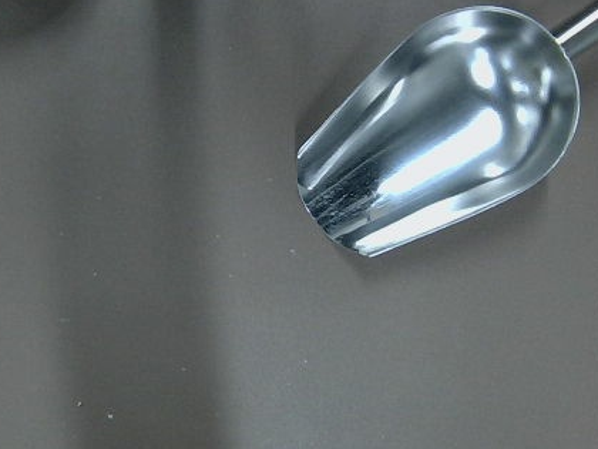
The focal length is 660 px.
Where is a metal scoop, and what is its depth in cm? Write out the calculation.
Location: (466, 117)
Endpoints: (478, 7), (553, 165)
Apparent size = sqrt((553 - 478)**2 + (165 - 7)**2) = 175 px
Actual size ~ 8.6 cm
Distance = focal length * actual size / apparent size = 660 * 8.6 / 175 = 32.4 cm
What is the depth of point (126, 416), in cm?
38.4
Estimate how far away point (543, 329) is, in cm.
36.8
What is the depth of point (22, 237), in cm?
38.3
